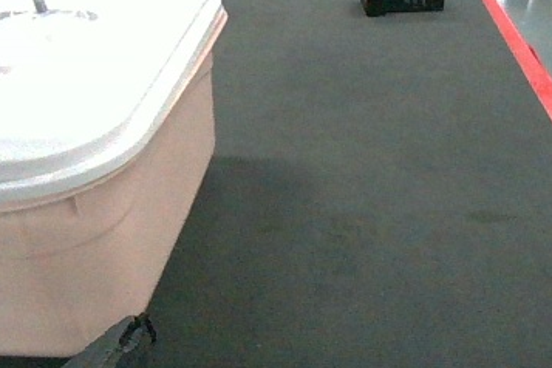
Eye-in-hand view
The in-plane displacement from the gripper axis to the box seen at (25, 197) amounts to 15.4 centimetres left and 7.0 centimetres down.
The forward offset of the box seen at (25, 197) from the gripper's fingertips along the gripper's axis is 16.1 centimetres.
